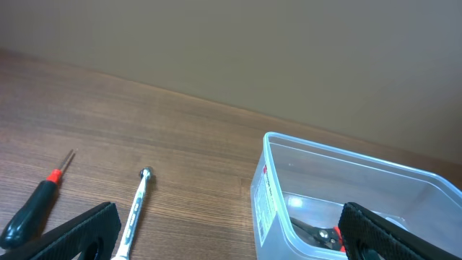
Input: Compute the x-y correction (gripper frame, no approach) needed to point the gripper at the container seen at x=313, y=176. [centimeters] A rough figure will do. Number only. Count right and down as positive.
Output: +13, +16
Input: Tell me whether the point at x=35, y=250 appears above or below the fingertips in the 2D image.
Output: below
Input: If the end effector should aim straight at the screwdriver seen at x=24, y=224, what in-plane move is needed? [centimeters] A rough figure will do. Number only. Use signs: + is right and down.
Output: -19, +10
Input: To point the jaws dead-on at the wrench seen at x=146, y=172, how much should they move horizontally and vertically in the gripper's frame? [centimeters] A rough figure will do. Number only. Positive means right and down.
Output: -11, +12
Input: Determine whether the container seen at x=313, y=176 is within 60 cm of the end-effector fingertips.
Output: yes
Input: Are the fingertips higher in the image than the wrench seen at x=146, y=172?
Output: no
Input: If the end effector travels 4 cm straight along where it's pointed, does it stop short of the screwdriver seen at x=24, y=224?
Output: yes
